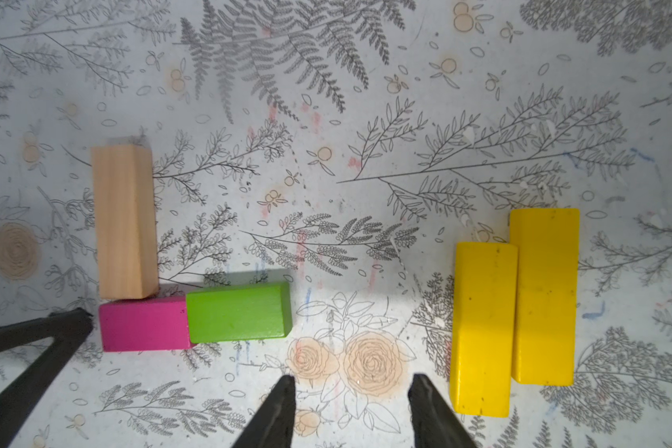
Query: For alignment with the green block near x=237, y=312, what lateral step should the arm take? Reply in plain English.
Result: 71 millimeters to the left or so.
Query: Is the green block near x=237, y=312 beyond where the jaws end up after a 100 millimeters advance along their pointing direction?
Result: Nope.
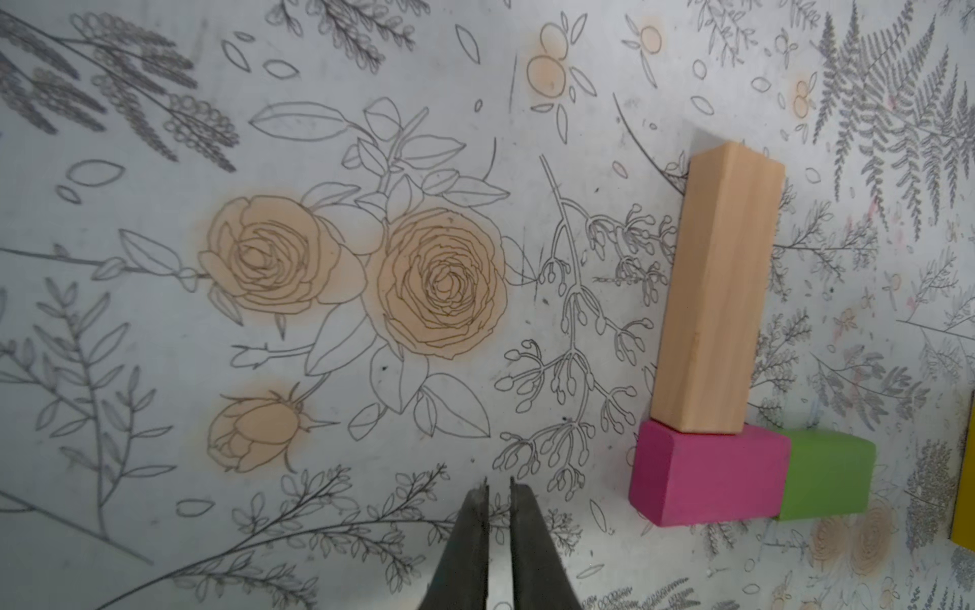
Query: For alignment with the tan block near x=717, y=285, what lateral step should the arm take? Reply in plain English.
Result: 72 millimeters to the right or so.
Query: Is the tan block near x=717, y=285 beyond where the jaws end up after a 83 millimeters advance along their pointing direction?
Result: Nope.
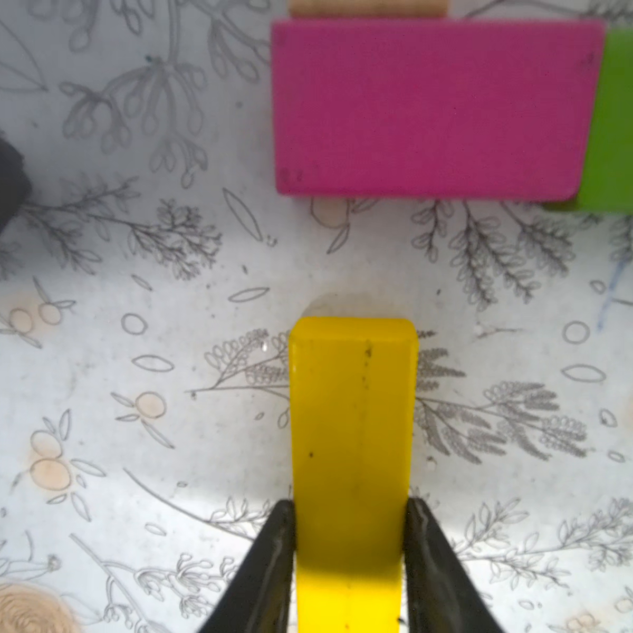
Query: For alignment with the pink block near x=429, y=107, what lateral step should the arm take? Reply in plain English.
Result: 14 millimeters to the right or so.
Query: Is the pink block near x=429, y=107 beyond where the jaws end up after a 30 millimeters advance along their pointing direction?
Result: Nope.
